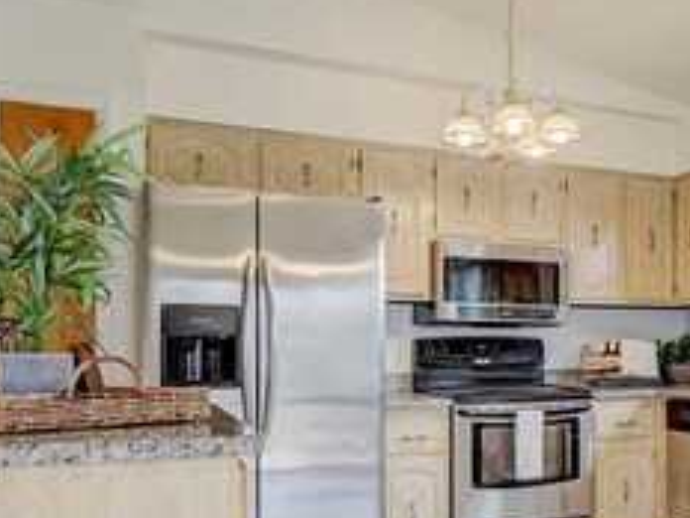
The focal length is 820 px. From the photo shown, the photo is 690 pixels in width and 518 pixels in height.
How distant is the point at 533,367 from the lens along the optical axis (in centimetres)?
460

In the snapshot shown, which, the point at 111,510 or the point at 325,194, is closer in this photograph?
the point at 111,510

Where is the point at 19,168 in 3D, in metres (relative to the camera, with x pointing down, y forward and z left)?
(-0.14, 1.50, 0.49)

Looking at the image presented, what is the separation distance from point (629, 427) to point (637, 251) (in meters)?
1.15

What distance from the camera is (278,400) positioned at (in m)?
3.61

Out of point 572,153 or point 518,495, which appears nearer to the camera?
point 518,495

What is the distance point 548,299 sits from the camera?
4.47 metres

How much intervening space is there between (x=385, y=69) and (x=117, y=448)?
3.54 metres

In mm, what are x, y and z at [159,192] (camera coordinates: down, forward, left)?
(-256, 3689, 703)

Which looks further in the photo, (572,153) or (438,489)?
(572,153)

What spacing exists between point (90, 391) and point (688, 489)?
11.0ft

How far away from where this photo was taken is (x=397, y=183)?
14.6 feet

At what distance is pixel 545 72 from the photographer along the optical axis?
4712 mm

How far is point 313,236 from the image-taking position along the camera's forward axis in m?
3.72

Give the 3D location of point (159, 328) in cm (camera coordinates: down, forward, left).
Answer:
(30, 360, 70)

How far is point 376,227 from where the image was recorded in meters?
3.78

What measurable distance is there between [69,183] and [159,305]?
216 centimetres

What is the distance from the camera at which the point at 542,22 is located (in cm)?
440

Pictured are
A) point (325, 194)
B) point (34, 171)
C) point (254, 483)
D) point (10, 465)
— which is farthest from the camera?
point (325, 194)

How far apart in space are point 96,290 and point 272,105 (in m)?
2.88

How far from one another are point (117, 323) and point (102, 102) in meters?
1.00

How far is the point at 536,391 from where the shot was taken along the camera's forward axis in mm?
4167

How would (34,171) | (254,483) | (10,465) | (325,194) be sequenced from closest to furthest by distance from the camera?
(10,465)
(34,171)
(254,483)
(325,194)
